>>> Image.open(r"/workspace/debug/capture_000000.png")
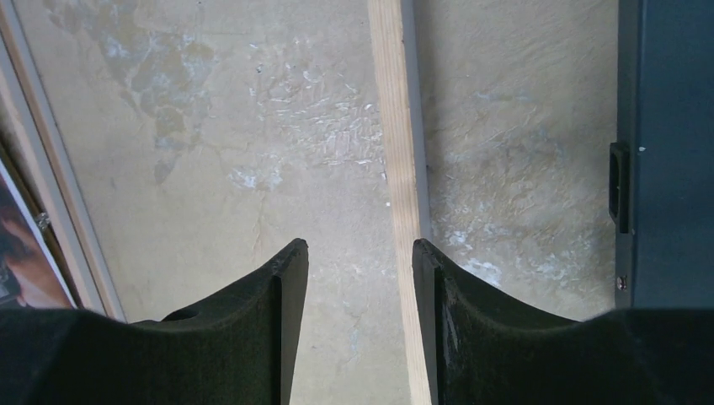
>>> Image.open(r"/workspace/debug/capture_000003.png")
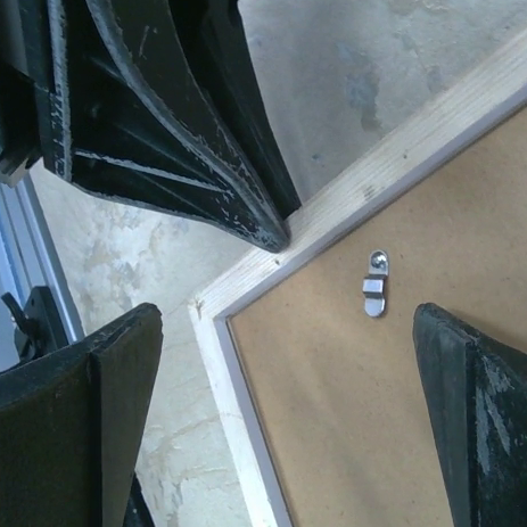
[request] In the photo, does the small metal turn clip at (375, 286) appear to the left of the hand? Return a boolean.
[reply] False
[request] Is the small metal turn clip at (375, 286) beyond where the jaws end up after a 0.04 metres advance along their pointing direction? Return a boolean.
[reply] False
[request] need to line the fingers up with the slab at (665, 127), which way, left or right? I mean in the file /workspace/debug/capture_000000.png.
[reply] Right
